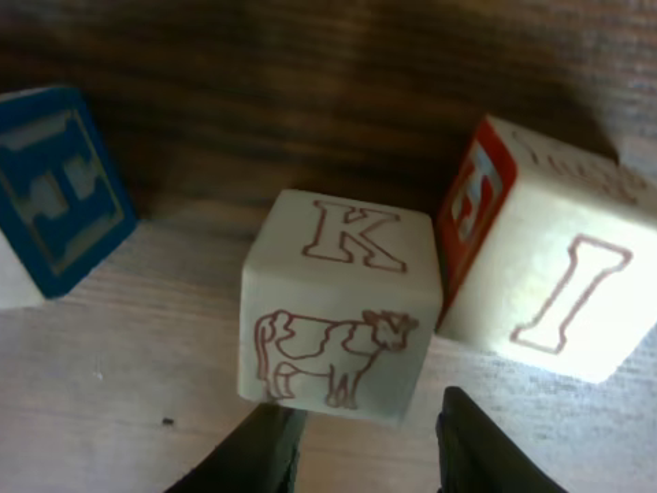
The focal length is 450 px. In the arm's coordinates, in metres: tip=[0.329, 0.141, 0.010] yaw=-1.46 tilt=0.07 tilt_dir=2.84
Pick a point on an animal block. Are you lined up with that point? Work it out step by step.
Animal block: pixel (32, 207)
Going straight down, the gripper lands at: (368, 349)
Offset right in the picture ≈ -0.052 m
Offset up in the picture ≈ 0.048 m
Picture right, in the arm's axes = (cos(yaw), sin(yaw)) = (cos(-1.46), sin(-1.46)) = (0.111, -0.994)
Picture up, in the arm's axes = (-sin(yaw), cos(yaw)) = (0.994, 0.111)
Move = offset right × picture right + offset up × picture up = -0.052 × (0.111, -0.994) + 0.048 × (0.994, 0.111) = (0.042, 0.057) m
Target = tip + move = (0.329, 0.141) + (0.042, 0.057) = (0.371, 0.198) m
Distance to move = √(0.042² + 0.057²) = 0.071 m
Lined up (within 0.02 m)? 0.071 ≥ 0.02, so no
